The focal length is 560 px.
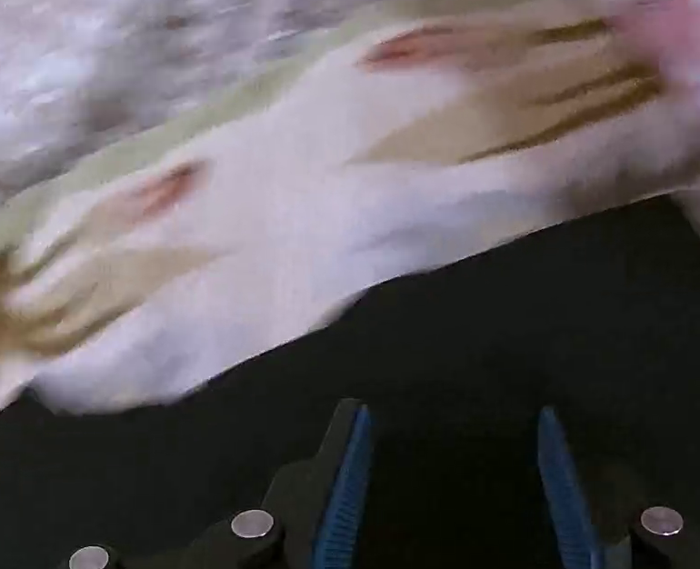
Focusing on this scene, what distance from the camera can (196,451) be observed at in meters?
0.165

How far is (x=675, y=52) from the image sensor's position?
6.55 inches

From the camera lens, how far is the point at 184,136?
1.095ft

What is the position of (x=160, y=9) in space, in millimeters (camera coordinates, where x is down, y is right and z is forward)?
(-187, -140, 339)

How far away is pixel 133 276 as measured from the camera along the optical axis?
25.5 cm

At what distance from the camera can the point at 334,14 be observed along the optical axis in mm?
361

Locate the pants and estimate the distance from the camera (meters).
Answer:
(546, 322), 0.129 meters

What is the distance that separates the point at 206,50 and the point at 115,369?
0.247 m

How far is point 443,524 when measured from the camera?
0.115m

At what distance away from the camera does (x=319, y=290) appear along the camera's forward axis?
0.651 ft

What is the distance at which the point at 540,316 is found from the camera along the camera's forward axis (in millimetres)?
130

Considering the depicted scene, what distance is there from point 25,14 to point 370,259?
1.202ft

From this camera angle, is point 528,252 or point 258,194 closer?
point 528,252

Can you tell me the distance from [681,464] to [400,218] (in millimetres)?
121

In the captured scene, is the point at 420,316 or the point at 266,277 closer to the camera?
the point at 420,316

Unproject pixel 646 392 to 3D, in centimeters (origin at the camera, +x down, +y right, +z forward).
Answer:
(2.5, 6.5, 10.9)

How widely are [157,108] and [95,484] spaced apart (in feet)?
0.996

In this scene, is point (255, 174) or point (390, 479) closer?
point (390, 479)
